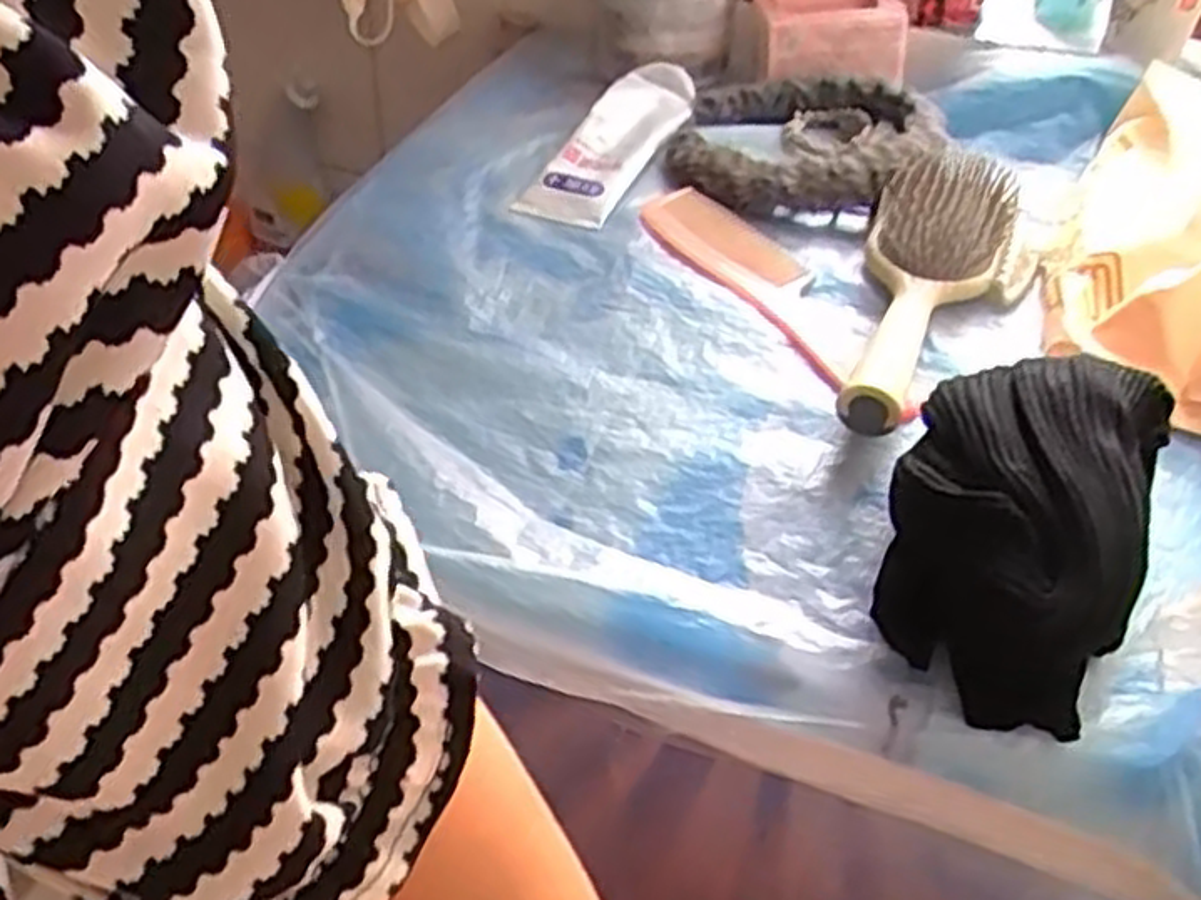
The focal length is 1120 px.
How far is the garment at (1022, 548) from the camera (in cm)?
45.3
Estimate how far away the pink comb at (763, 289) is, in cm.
59.1
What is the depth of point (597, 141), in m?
0.678
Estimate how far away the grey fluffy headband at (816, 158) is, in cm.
68.4
